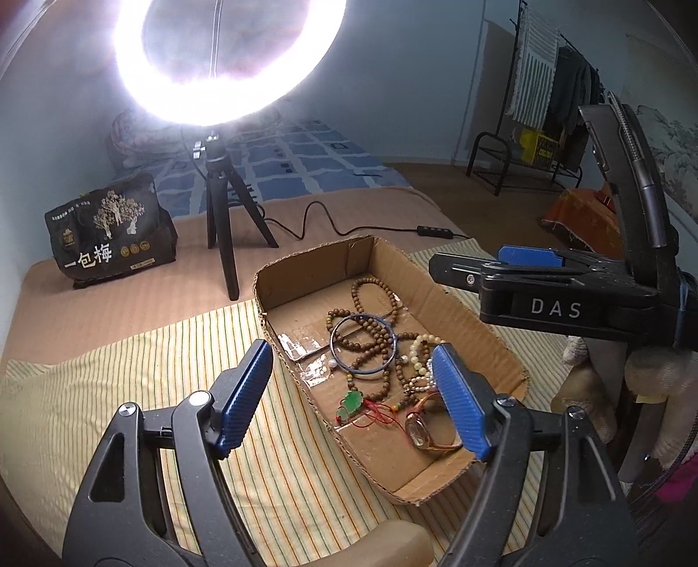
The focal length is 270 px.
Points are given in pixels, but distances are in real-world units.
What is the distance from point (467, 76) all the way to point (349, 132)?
105.5 cm

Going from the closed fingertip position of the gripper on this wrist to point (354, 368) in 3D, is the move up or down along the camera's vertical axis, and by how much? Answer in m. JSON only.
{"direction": "down", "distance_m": 0.059}

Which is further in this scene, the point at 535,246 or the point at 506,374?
the point at 535,246

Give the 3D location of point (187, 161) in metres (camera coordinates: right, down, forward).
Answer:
(-0.561, -0.396, 0.753)

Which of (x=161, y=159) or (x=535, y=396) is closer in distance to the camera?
(x=535, y=396)

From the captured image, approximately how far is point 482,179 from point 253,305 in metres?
2.025

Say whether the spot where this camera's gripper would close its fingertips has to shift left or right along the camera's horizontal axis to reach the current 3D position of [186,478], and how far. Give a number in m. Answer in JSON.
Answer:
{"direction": "left", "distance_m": 0.040}

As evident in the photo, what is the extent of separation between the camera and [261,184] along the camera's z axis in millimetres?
616

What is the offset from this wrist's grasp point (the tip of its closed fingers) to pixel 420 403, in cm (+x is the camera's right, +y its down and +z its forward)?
(6.3, 7.9, 8.4)

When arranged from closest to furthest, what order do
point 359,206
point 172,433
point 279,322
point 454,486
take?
point 172,433, point 454,486, point 279,322, point 359,206

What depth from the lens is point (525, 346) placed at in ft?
0.985

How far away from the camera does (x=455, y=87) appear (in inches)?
59.15

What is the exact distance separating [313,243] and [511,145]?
182.1 centimetres

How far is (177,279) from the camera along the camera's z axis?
1.125 ft

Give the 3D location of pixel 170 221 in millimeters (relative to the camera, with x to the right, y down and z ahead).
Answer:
(-296, -90, 369)

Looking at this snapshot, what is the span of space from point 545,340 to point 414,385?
232mm

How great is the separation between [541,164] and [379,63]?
147.1 cm

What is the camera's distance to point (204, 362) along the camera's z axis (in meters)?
0.251

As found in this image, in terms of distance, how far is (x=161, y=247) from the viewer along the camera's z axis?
339 millimetres

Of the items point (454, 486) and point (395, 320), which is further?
point (395, 320)

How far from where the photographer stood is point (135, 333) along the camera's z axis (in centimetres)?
26.1

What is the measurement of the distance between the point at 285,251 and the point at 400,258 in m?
0.188

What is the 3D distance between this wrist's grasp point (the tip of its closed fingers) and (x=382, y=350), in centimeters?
15.5

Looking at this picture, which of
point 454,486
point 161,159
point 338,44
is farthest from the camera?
point 338,44

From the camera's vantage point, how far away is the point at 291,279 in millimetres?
305

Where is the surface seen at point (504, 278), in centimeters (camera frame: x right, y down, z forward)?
(6.5, 0.1, 9.9)

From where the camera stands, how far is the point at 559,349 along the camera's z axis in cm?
29.8
